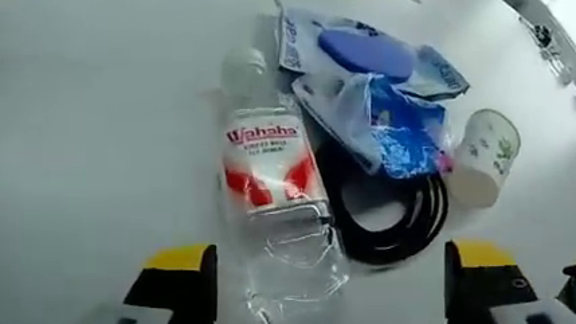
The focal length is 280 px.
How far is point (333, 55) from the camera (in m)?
0.26
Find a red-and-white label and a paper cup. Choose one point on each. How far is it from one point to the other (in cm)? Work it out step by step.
Red-and-white label: at (270, 164), depth ≈ 13.1 cm
Paper cup: at (488, 151), depth ≈ 22.7 cm
Gap in the image plane ≈ 17.0 cm
Depth gap = 22.7 − 13.1 = 9.6 cm
Straight-line distance = √(gap in the image plane² + depth gap²) = √(17.0² + 9.6²) = 19.5 cm
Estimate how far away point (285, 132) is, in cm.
14.5
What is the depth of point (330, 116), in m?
0.19
